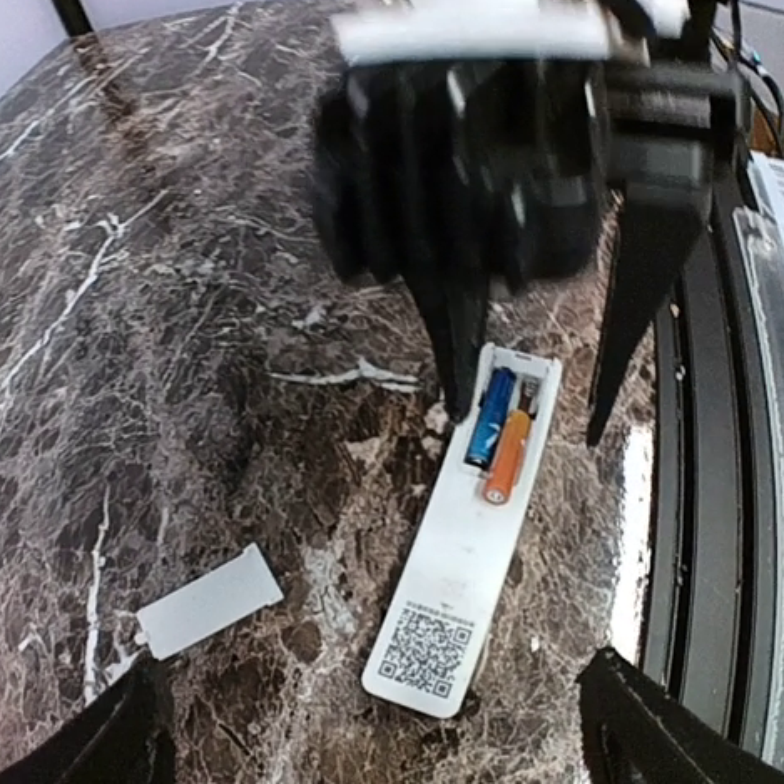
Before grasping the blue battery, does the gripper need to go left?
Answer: nope
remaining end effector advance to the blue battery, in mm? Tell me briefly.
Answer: About 146 millimetres.
